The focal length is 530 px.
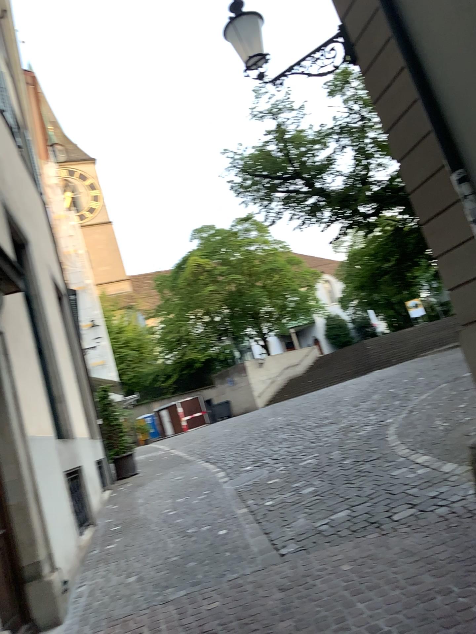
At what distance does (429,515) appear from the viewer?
4250 millimetres

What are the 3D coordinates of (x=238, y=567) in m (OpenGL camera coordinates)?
(-0.01, -2.03, -4.26)

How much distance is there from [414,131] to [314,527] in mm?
3540

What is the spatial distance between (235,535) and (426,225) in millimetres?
3325

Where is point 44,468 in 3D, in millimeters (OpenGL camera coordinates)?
(-1738, -1369, -4730)

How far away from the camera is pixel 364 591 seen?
3.27m

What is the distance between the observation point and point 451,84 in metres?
3.85

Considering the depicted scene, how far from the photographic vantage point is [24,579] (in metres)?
4.20

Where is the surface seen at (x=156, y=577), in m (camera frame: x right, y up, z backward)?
(-0.70, -2.21, -4.45)

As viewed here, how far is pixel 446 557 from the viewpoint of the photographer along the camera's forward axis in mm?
3439

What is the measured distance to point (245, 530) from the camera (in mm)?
4980

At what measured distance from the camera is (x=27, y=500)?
14.4ft

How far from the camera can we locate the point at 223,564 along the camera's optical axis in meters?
4.38

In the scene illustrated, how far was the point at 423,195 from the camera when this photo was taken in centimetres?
459
